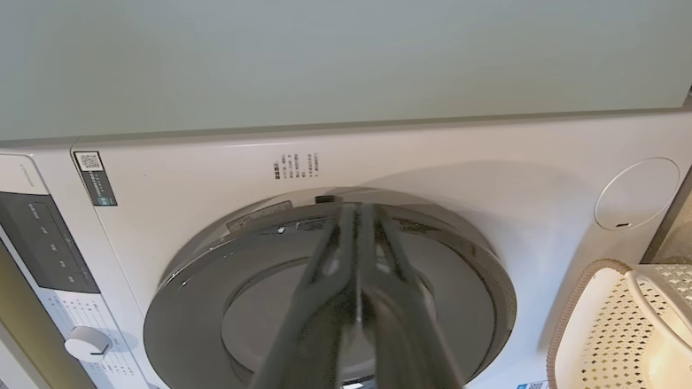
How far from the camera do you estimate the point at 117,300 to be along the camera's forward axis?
0.522 meters

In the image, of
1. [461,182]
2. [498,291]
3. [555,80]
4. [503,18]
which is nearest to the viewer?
[503,18]

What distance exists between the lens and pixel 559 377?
0.635 metres

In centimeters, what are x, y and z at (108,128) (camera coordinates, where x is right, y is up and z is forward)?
(-21.1, 5.9, 38.3)

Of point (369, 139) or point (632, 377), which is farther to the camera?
point (632, 377)

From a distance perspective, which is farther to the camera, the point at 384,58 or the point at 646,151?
the point at 646,151

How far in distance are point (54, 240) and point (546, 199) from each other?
21.29 inches

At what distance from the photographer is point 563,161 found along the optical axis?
46.5 cm

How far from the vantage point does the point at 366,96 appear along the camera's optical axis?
39.3 cm

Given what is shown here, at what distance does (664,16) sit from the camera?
1.236ft

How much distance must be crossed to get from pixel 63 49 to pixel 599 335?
71.7 centimetres

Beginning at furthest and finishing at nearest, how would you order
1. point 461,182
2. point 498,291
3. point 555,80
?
point 498,291
point 461,182
point 555,80

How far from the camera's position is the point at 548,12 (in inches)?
14.33

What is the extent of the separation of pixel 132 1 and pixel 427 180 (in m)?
0.314

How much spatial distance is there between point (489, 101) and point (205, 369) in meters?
0.498

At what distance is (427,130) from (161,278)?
343mm

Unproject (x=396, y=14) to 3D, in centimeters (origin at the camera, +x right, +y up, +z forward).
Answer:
(4.2, 15.1, 35.1)

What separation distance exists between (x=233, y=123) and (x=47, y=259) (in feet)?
0.891

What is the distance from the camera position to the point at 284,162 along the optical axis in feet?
1.392

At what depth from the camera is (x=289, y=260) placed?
1.580ft

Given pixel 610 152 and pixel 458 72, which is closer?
pixel 458 72

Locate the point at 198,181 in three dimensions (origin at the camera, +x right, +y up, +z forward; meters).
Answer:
(-0.144, 0.013, 0.426)

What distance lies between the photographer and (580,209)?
1.681 ft
